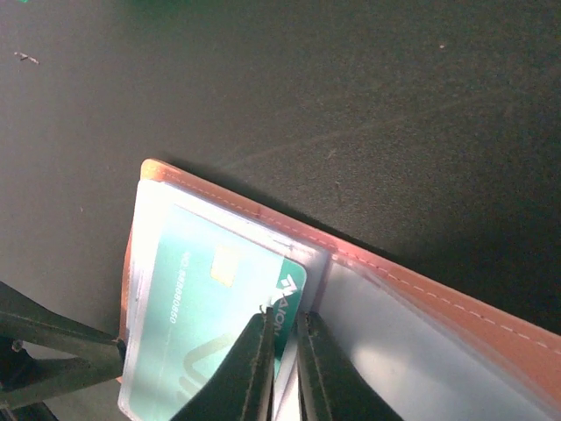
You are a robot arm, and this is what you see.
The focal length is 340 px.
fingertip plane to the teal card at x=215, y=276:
1.3cm
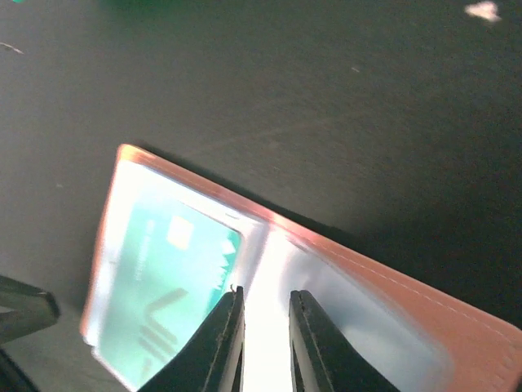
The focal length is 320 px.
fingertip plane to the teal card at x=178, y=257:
2.7cm
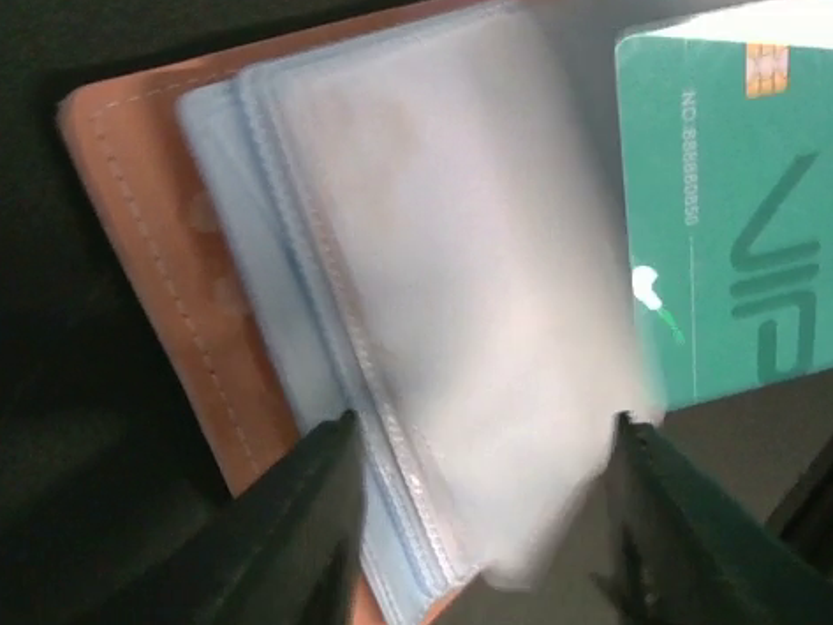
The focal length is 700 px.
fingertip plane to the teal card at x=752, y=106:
5.5cm
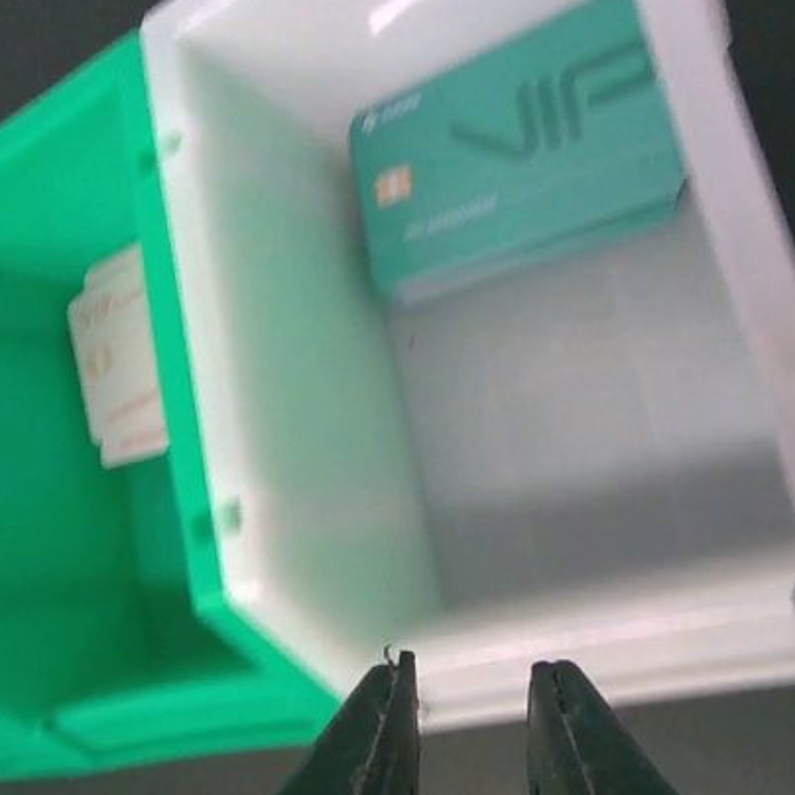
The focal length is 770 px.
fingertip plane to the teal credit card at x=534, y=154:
13.9cm
